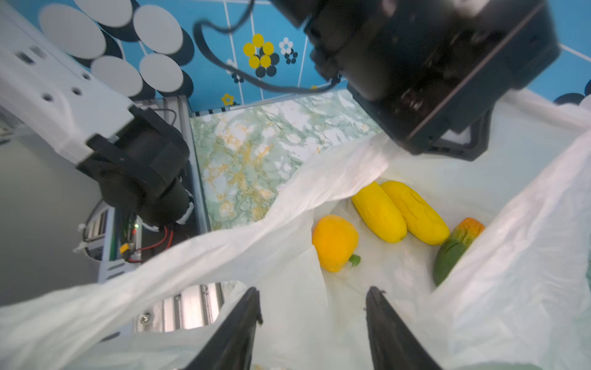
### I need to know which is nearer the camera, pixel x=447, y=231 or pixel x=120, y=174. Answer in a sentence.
Between pixel x=447, y=231 and pixel x=120, y=174, the lens is nearest to pixel x=120, y=174.

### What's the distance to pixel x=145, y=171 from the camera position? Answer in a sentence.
Pixel x=145, y=171 is at a depth of 0.199 m.

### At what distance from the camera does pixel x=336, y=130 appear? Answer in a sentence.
The scene depth at pixel x=336, y=130 is 0.517 m.

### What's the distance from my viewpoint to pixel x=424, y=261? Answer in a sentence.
In this image, the depth of pixel x=424, y=261 is roughly 0.326 m.

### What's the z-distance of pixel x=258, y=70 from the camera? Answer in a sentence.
The camera is separated from pixel x=258, y=70 by 0.535 m.

